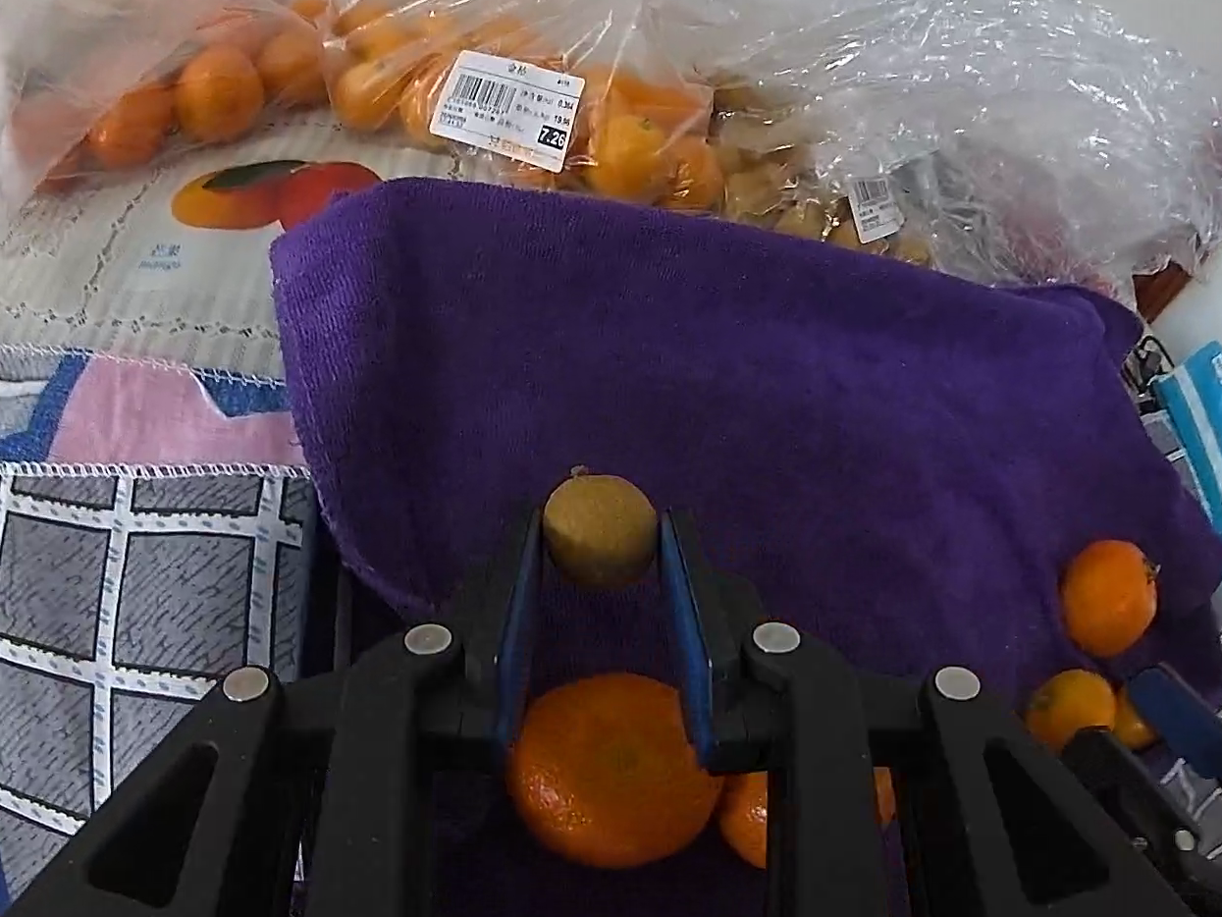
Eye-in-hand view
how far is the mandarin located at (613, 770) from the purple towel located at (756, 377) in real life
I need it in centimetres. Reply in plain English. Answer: Taking depth into account, the purple towel located at (756, 377) and the mandarin located at (613, 770) are 13.0 centimetres apart.
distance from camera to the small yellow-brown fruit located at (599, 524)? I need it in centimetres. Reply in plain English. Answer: From where the picture was taken, the small yellow-brown fruit located at (599, 524) is about 11.0 centimetres away.
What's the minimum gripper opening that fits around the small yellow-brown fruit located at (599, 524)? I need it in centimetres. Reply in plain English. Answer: The small yellow-brown fruit located at (599, 524) is roughly 2.3 centimetres across.
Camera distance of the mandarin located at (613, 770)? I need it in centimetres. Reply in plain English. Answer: The depth of the mandarin located at (613, 770) is 8.5 centimetres.
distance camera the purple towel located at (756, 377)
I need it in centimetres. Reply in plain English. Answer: The camera sees the purple towel located at (756, 377) at a depth of 18.7 centimetres.
